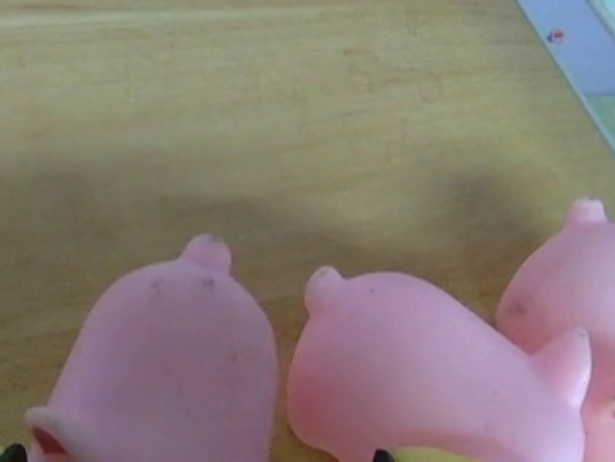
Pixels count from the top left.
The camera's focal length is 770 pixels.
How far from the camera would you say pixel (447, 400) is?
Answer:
Depth: 107 millimeters.
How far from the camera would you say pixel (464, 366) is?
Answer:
Depth: 110 millimeters.
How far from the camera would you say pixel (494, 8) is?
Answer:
Depth: 200 millimeters.
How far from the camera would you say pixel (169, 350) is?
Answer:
Depth: 86 millimeters.
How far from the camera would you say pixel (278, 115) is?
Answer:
Depth: 159 millimeters.
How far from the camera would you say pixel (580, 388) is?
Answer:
Depth: 113 millimeters.
